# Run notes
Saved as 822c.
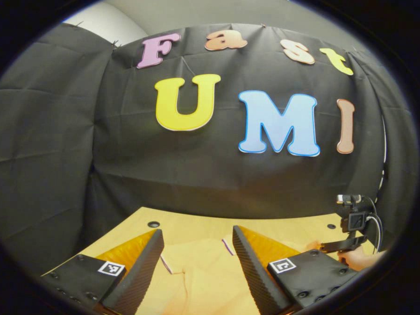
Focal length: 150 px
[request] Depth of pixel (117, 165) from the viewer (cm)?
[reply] 46 cm.
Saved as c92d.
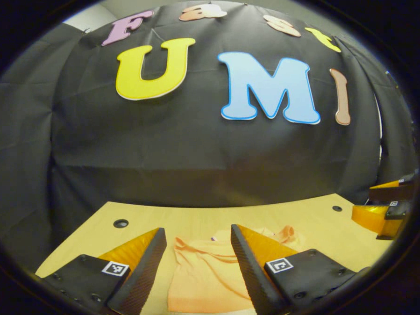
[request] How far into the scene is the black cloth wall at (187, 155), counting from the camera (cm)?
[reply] 50 cm.
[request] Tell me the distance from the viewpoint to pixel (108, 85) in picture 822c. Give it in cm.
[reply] 45 cm.
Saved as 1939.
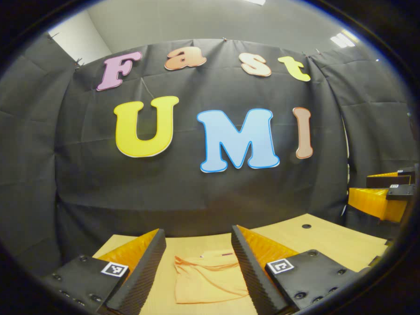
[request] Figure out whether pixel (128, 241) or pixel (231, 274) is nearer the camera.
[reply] Pixel (231, 274).
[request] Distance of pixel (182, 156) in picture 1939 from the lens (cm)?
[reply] 66 cm.
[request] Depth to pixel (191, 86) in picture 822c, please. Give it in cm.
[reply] 42 cm.
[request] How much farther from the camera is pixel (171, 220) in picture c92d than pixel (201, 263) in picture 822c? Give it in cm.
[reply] 21 cm.
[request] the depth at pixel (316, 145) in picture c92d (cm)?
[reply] 52 cm.
